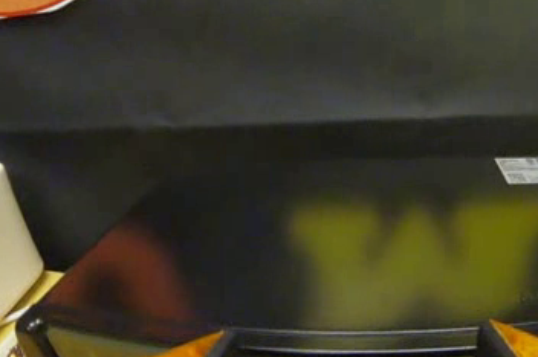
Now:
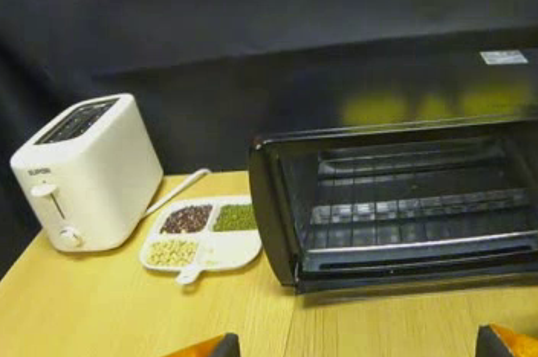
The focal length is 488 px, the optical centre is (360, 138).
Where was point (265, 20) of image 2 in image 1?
[185, 79]
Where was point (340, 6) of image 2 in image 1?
[291, 66]
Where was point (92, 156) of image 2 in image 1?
out of view
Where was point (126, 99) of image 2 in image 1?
out of view
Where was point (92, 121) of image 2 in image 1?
out of view
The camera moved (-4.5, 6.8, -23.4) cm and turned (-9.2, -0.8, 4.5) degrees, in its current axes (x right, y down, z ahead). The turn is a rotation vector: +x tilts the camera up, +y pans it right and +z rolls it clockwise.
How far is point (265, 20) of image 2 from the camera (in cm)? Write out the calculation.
Match in image 1: (185, 79)
Lens distortion: too large to triangulate
Depth ≈ 72.9 cm
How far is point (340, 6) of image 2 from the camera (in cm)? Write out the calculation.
Match in image 1: (291, 66)
Lens distortion: too large to triangulate
Depth ≈ 73.6 cm
